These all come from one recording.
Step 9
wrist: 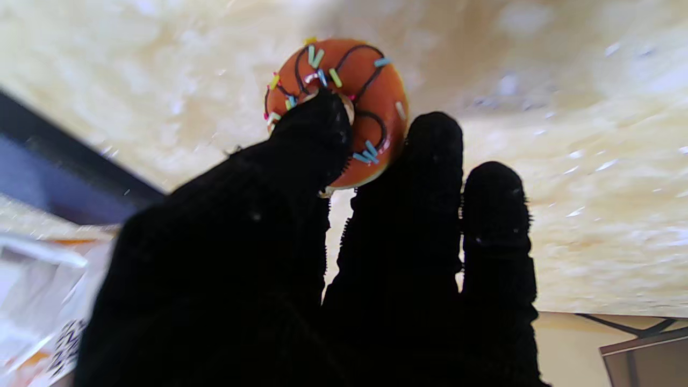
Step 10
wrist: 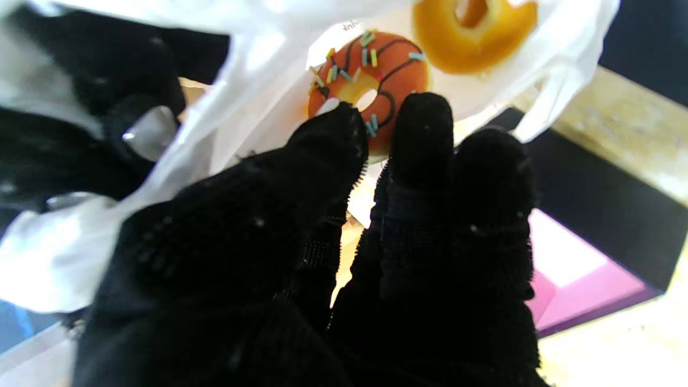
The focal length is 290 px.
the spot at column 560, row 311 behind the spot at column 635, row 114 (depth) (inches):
2
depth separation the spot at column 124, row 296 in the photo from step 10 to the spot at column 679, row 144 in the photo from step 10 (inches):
4
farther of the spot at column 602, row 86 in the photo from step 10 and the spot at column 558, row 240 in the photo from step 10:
spot at column 558, row 240 in the photo from step 10
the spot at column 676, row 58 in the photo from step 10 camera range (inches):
5
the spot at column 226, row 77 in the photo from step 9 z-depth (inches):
6
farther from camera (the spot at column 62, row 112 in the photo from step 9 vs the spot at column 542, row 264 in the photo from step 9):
spot at column 542, row 264 in the photo from step 9
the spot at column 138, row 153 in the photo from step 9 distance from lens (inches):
8
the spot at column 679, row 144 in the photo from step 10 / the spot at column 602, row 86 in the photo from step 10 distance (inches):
2
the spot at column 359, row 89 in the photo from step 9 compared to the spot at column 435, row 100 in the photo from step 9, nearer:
spot at column 359, row 89 in the photo from step 9
